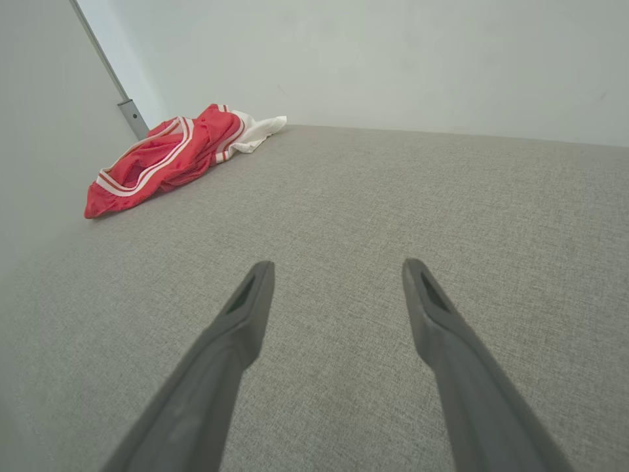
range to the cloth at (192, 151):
0.427 meters
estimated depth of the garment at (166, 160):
0.432 meters
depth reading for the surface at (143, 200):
0.421 meters
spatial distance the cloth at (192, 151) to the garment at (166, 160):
0.037 meters
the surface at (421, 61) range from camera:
0.520 meters
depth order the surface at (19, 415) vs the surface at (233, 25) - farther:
the surface at (233, 25)
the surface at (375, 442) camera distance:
0.141 meters
